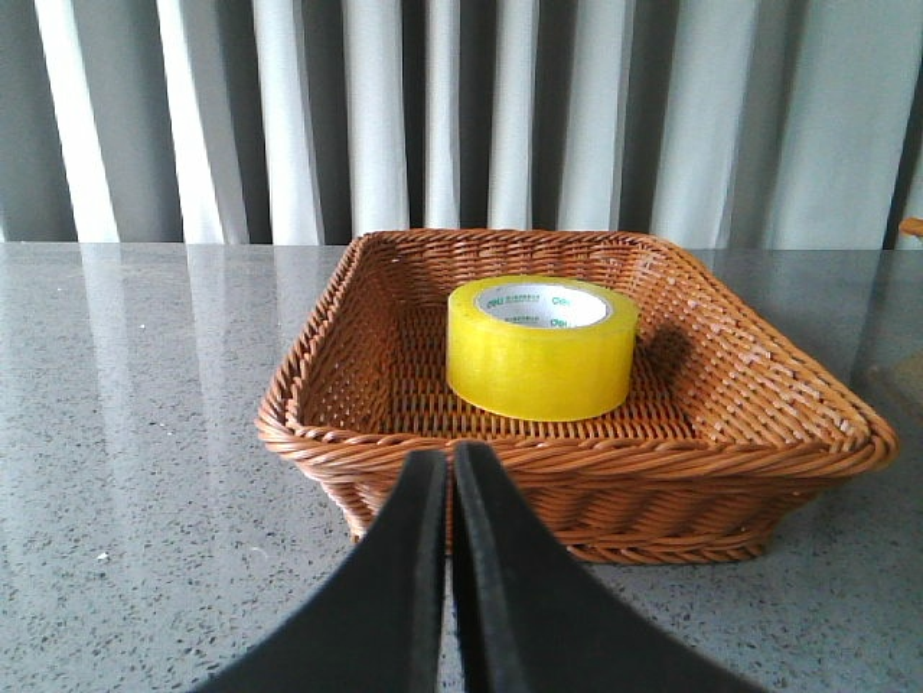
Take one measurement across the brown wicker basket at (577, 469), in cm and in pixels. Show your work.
Real span ~ 24.3 cm
Edge pixels: (272, 378), (876, 411)
Apparent span = sqrt((876 - 272)**2 + (411 - 378)**2) = 605 px
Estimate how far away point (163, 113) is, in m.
0.748
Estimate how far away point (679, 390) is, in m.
0.419
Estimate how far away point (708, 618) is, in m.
0.271
